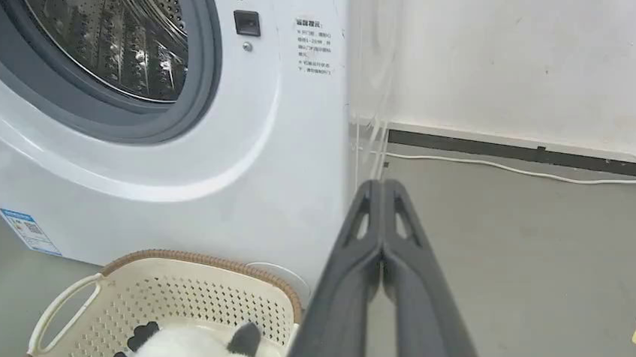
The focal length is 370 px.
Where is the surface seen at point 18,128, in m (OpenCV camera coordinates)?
(-0.403, -0.068, 0.542)

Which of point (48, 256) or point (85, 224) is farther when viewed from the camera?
point (48, 256)

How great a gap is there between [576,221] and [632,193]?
21.0 cm

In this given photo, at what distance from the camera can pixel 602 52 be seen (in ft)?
2.243

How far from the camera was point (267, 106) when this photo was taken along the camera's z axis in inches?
15.28

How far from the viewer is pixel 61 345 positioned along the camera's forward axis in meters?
0.496

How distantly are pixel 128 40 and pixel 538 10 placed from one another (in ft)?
2.470

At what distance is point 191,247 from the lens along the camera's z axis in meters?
0.574

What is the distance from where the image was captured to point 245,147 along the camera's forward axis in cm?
43.4

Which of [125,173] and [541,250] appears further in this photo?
[541,250]

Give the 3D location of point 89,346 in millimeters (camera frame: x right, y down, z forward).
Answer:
(-304, 225, 535)

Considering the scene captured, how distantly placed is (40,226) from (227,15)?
21.59 inches

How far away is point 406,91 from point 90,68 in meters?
0.621

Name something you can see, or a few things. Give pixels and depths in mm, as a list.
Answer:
- oval cream perforated plastic basket [195,259]: 549 mm

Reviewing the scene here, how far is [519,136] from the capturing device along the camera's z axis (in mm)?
850

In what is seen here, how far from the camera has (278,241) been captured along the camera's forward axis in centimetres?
50.4

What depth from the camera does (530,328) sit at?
0.580 metres

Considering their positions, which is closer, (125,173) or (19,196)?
(125,173)
